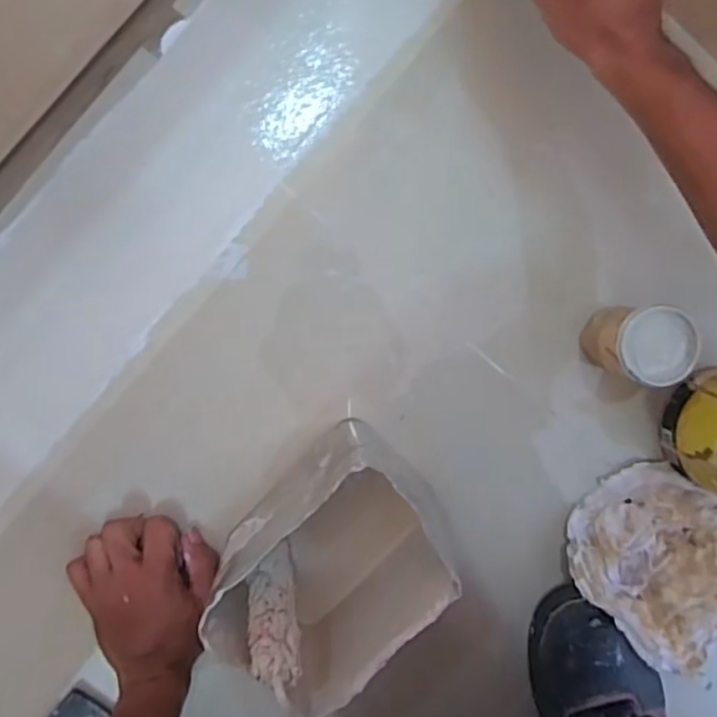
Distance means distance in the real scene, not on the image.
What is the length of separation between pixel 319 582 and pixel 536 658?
0.197 metres

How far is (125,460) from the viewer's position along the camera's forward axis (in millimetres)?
553

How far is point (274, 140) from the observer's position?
21.97 inches

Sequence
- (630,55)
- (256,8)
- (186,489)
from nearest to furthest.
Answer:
(630,55) → (256,8) → (186,489)

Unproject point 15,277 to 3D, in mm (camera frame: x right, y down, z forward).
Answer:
(-273, -65, 535)

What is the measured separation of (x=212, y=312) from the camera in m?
0.539

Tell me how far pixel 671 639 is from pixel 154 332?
50.4 centimetres

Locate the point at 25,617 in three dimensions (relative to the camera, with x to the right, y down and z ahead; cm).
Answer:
(-29.0, 22.6, 60.4)

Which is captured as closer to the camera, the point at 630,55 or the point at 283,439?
the point at 630,55

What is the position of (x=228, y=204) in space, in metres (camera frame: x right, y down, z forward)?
(-0.113, -0.135, 0.574)

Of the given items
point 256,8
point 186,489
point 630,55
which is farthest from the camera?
point 186,489

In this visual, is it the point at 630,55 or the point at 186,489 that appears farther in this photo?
the point at 186,489

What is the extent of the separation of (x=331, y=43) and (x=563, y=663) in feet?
1.797

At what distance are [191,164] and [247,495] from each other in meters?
0.282

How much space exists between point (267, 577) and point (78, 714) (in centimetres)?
23.1

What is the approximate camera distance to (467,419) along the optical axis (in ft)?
1.836

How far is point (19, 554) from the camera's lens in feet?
1.876

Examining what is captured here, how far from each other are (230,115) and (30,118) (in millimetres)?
148

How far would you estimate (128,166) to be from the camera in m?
0.536

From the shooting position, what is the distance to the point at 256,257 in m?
0.530

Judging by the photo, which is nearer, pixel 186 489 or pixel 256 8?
pixel 256 8

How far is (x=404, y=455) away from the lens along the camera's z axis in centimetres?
56.1

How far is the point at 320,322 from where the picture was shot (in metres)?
0.544
